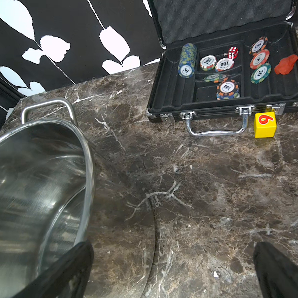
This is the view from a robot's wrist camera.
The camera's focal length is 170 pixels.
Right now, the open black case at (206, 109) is 9.9 inches from the gripper tips.
